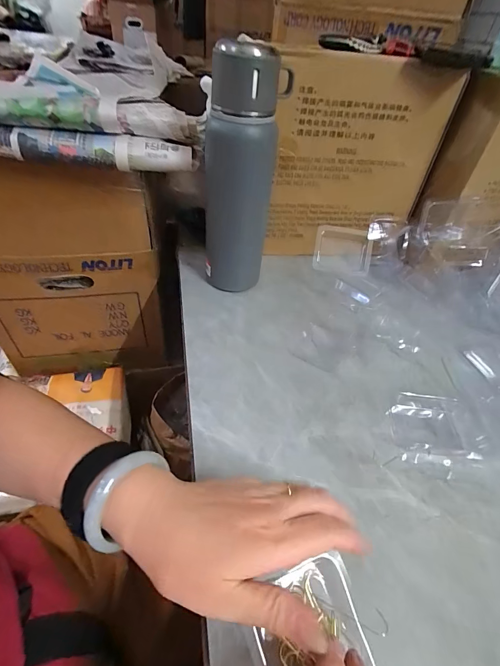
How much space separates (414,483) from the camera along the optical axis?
303 millimetres

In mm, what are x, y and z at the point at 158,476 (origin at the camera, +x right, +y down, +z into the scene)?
(-64, 100, 227)

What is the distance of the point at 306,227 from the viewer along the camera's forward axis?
1.785 feet

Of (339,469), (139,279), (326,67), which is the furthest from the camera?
(139,279)

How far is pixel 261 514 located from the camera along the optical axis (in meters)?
0.204

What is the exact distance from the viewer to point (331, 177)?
19.54 inches

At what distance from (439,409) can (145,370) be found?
2.061 ft

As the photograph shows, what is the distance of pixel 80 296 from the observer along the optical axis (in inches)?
23.71

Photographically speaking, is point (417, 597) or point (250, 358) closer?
point (417, 597)

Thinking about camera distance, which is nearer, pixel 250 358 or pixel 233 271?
pixel 250 358

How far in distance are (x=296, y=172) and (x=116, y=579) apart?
0.564 meters

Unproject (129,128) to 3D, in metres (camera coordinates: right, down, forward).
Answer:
(-0.148, -0.251, 0.401)

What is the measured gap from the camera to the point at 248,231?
0.466m

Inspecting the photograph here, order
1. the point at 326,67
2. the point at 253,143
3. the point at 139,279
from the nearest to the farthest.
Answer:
1. the point at 253,143
2. the point at 326,67
3. the point at 139,279

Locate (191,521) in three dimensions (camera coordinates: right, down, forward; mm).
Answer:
(-35, 115, 198)

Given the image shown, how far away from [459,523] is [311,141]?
1.564 feet

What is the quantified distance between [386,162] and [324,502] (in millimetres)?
480

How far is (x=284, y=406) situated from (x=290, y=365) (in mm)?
61

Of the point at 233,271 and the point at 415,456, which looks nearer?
the point at 415,456

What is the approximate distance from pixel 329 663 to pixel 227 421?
0.191 meters

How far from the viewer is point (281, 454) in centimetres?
31.3

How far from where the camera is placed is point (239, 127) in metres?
0.342

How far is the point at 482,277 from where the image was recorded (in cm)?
46.4
